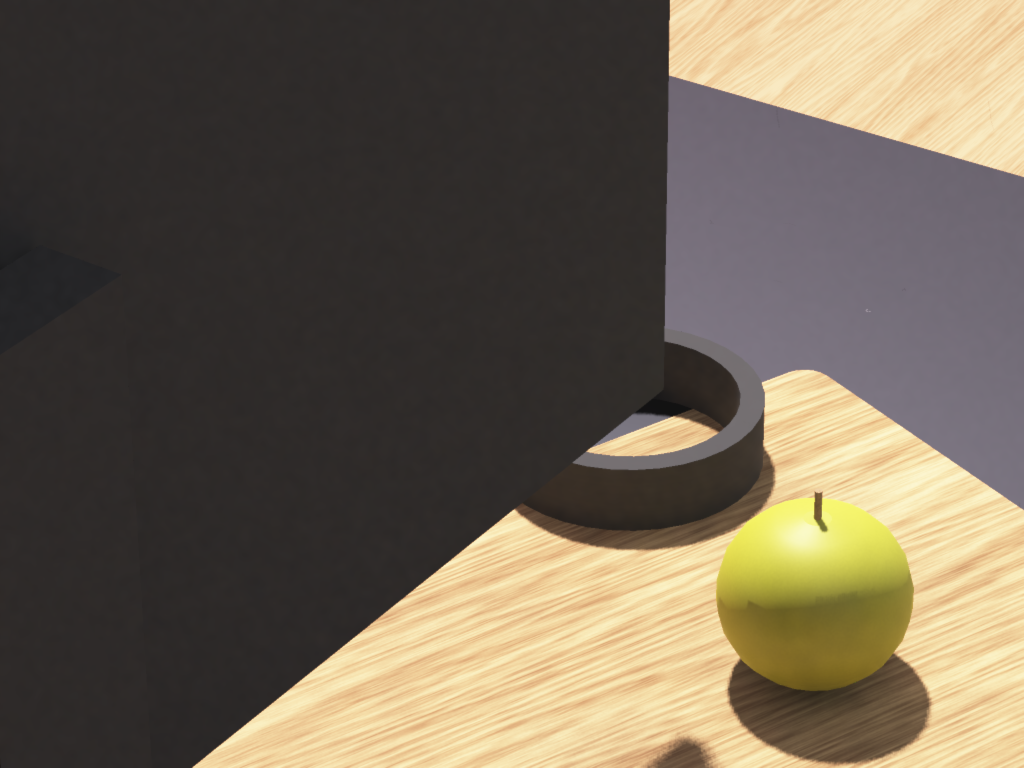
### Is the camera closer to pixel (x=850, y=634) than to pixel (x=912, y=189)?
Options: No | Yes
Yes

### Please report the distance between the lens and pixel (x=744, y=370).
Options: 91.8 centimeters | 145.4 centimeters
145.4 centimeters

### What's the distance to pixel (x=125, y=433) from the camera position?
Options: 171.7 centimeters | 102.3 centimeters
102.3 centimeters

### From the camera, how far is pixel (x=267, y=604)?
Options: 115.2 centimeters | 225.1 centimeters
115.2 centimeters

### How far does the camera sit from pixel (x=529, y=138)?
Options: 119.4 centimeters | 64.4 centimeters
119.4 centimeters

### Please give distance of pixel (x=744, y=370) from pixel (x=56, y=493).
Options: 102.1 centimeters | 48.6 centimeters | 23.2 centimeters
48.6 centimeters

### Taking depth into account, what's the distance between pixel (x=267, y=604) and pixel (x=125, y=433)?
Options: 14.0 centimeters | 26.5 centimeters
14.0 centimeters

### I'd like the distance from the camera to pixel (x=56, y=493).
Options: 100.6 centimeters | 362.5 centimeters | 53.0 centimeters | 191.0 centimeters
100.6 centimeters

